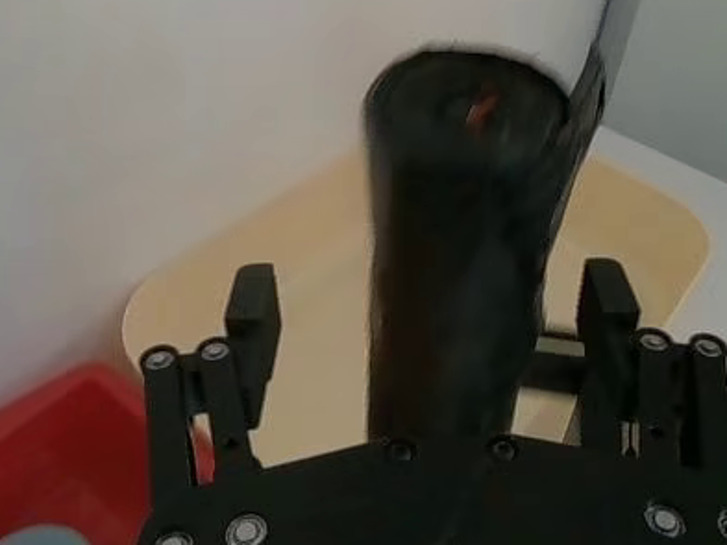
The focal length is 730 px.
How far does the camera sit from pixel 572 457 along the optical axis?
11.1cm

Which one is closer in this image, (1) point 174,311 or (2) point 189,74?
(2) point 189,74

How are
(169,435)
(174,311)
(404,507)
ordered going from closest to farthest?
(404,507) → (169,435) → (174,311)

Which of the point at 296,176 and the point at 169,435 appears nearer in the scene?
the point at 169,435

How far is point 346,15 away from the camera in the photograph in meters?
0.452

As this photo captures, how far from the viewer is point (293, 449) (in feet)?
1.451

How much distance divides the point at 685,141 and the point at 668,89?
6.5 cm

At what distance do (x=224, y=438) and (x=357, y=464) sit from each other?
33 millimetres

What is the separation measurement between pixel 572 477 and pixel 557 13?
68.0cm

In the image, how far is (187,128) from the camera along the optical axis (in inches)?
15.57

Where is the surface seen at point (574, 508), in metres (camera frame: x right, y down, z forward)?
(0.030, 0.033, 0.103)

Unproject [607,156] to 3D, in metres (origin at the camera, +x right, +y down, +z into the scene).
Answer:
(0.237, -0.113, 0.687)

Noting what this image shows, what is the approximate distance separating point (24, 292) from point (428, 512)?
0.315 metres

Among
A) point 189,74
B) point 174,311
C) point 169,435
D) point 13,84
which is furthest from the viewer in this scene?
point 174,311

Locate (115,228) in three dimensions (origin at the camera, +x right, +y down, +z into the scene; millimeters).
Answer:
(-129, -24, 392)

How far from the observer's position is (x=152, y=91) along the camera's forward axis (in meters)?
0.365

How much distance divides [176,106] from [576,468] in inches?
12.71

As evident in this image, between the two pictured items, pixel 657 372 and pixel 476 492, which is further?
pixel 657 372

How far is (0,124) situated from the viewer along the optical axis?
12.36 inches

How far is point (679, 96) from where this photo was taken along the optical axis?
2.590 feet

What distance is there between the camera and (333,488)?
0.109 meters

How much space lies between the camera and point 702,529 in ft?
0.325

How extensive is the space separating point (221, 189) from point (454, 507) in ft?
1.178
